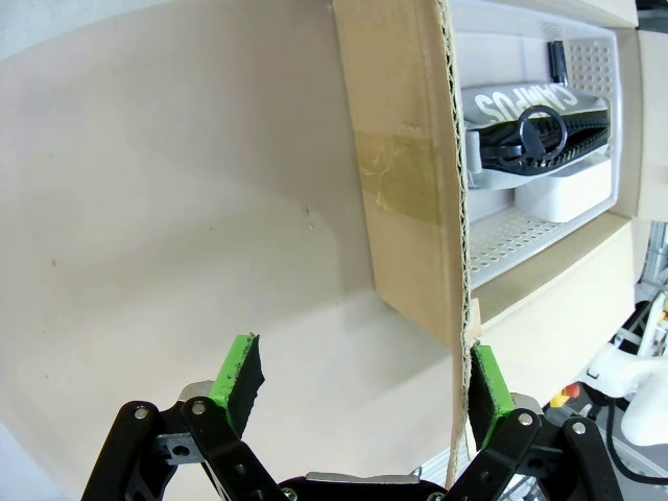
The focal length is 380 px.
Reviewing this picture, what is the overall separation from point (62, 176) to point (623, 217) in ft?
1.899

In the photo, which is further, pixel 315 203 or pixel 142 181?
pixel 315 203

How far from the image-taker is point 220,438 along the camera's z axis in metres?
0.084

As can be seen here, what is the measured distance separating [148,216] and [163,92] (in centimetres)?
8.4

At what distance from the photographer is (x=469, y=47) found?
0.992 ft

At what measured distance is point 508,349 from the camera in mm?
288

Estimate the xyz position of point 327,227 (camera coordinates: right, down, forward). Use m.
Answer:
(-0.006, -0.023, 0.302)

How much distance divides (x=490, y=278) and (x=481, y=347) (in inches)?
8.19

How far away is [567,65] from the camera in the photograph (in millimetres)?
370

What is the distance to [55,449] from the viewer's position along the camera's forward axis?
0.798 ft

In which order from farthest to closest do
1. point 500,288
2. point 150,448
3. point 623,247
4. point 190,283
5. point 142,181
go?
point 623,247 → point 500,288 → point 190,283 → point 142,181 → point 150,448

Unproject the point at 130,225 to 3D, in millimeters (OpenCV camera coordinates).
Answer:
(-139, -21, 232)

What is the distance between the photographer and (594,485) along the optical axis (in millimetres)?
62

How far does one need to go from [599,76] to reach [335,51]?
0.337 meters

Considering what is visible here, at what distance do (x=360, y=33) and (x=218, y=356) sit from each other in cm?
26.5

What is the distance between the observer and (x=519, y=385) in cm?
30.3

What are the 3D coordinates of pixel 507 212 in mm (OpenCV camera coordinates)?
(184, -47, 374)

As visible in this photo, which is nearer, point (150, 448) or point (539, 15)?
point (150, 448)

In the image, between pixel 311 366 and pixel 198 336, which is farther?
pixel 311 366

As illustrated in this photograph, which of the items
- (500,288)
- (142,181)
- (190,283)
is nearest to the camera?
(142,181)

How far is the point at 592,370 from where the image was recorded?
2.318 feet

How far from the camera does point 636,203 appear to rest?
366mm
